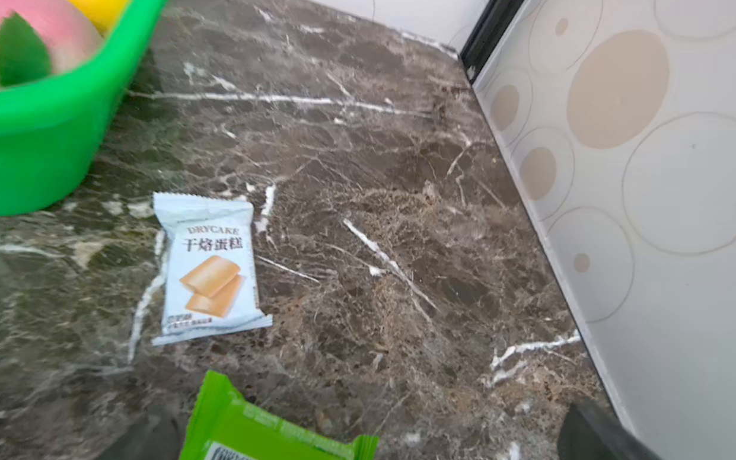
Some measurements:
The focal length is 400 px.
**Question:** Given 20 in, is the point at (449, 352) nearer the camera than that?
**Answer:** yes

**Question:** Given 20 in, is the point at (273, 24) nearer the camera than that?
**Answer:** yes

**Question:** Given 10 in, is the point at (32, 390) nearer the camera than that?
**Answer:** yes

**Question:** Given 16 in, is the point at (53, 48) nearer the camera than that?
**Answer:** yes

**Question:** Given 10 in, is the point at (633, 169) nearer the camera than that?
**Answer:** no

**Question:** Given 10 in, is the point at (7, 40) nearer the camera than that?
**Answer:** yes

